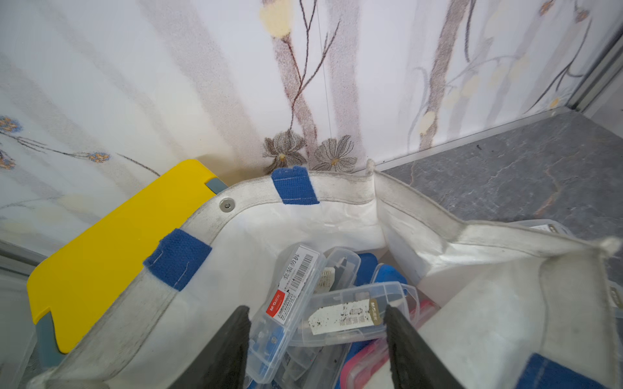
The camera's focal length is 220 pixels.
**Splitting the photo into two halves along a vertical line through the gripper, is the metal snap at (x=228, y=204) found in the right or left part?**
left

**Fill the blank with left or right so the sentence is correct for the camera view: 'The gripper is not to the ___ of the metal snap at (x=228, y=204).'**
left

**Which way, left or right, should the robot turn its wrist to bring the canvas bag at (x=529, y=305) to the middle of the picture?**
right

